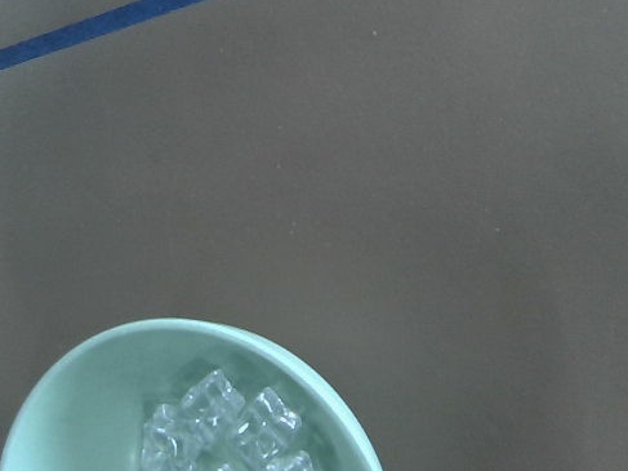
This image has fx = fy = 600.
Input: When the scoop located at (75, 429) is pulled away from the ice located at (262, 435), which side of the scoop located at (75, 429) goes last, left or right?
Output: right
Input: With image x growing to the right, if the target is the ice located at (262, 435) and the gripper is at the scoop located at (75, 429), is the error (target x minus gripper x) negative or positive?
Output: positive
